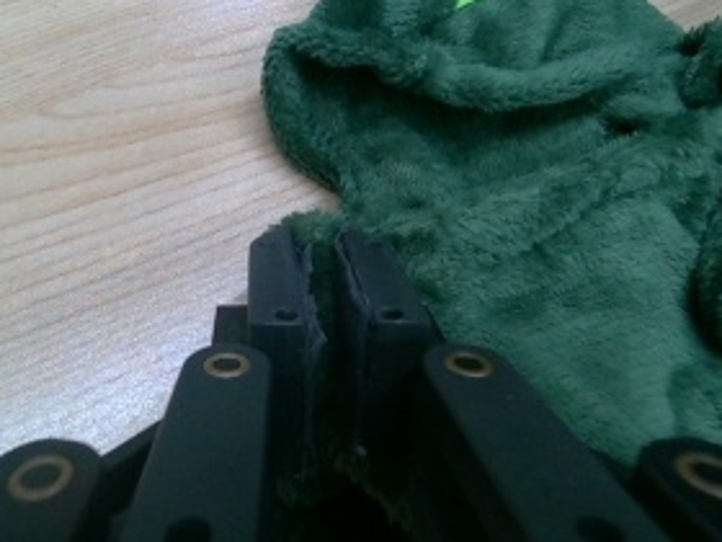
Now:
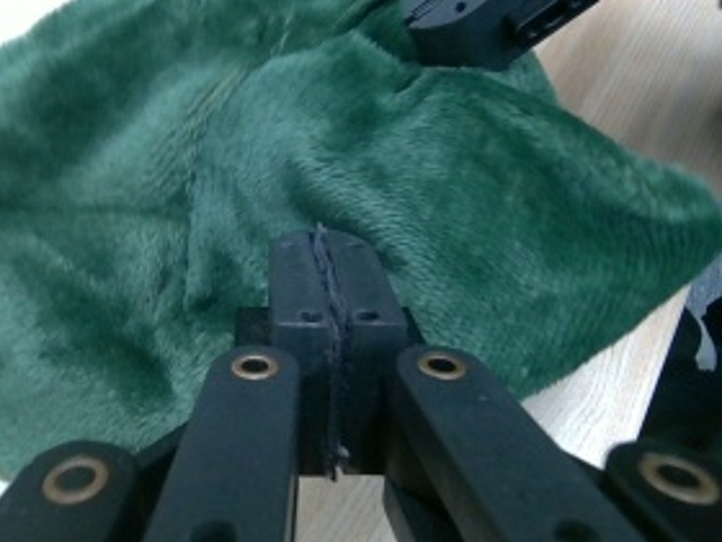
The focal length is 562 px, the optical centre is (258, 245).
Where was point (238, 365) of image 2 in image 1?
on the gripper
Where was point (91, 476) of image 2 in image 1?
on the gripper
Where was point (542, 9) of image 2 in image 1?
moved
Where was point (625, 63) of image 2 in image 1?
out of view
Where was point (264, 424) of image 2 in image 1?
on the gripper
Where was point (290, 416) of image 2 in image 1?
on the gripper
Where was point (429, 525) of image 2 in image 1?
on the gripper
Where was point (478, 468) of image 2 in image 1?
on the gripper
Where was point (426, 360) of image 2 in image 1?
on the gripper
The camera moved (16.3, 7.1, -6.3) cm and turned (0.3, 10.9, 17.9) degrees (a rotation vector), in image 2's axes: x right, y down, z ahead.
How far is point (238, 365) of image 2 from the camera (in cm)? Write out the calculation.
Same point in image 1: it moves with the camera, so can't triangulate
Depth by eye ~ 7.1 cm
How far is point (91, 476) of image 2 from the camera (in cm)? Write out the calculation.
Same point in image 1: it moves with the camera, so can't triangulate
Depth by eye ~ 5.8 cm
